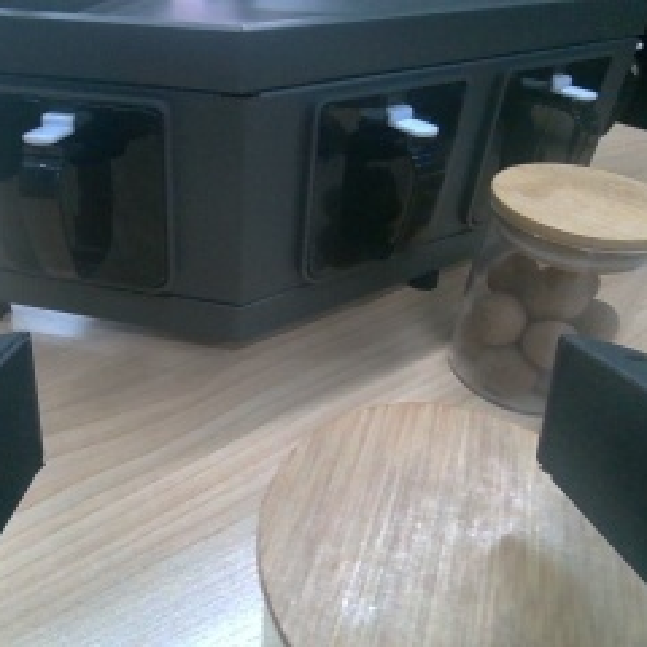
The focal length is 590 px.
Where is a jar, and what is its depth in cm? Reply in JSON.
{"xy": [583, 230], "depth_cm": 19.0}
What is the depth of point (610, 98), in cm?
30.9
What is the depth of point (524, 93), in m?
0.27
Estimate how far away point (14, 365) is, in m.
0.09
